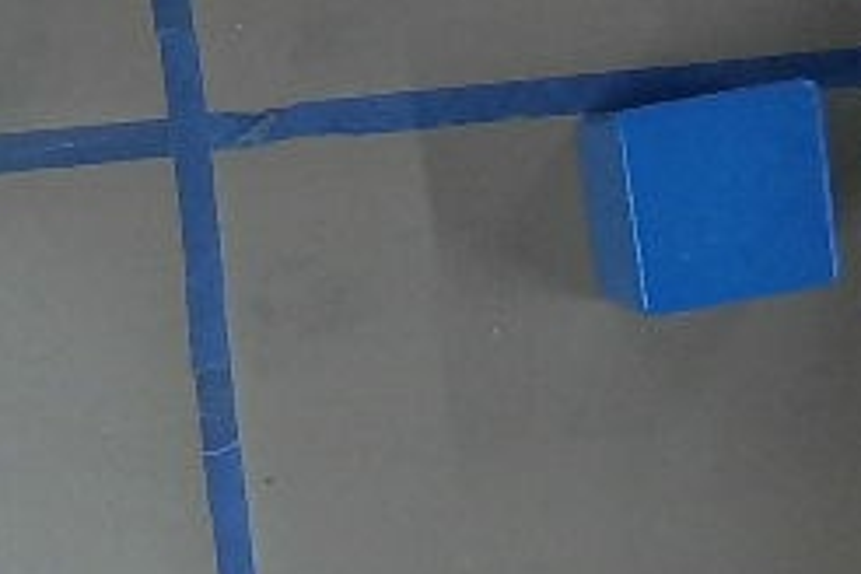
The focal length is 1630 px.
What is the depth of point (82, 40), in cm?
41.9
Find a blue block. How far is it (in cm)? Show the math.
Position in the image: (712, 187)
Endpoints: (695, 100), (728, 297)
Span in the image = √((728 - 695)² + (297 - 100)²) = 200 px
True span ≈ 4.7 cm
Depth = focal length · true span / span in the image = 1630 · 4.7 / 200 = 38.3 cm
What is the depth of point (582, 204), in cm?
43.4
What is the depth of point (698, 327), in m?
0.443
